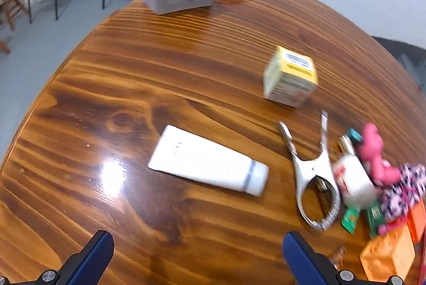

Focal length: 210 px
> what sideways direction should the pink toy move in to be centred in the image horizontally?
Left
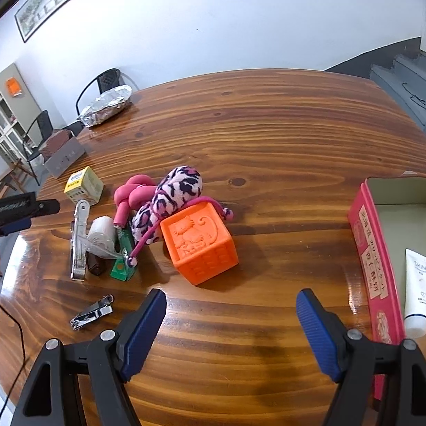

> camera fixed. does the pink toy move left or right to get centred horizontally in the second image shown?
Right
